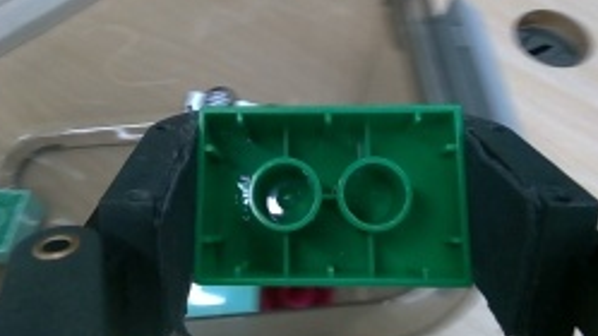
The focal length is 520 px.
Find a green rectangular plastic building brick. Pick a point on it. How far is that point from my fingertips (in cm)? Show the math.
Where the fingertips would meet: at (321, 147), depth ≈ 11.2 cm
Green rectangular plastic building brick: at (332, 198), depth ≈ 8.8 cm
Forward = object depth - fingertip depth = 8.8 - 11.2 = -2.4 cm
Right of the fingertips ≈ 0.0 cm
Down from the fingertips ≈ 0.7 cm
Distance = √(forward² + right² + down²) = √((-2.4)² + 0.0² + 0.7²) = 2.5 cm
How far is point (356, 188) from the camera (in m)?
0.088
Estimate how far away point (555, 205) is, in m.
0.067
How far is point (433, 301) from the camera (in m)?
0.129
